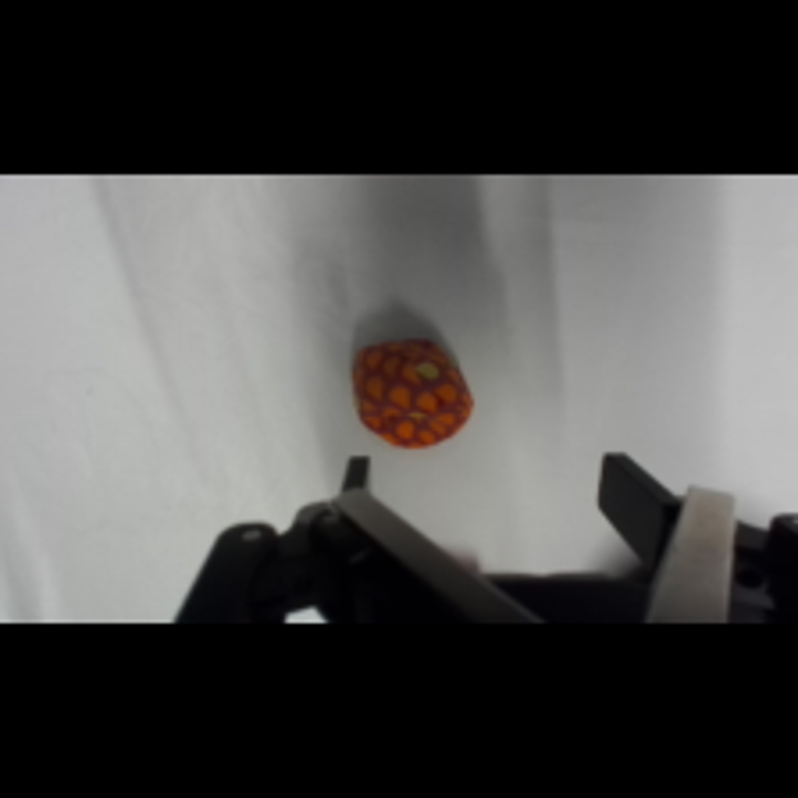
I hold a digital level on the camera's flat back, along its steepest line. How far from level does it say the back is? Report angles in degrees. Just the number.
16
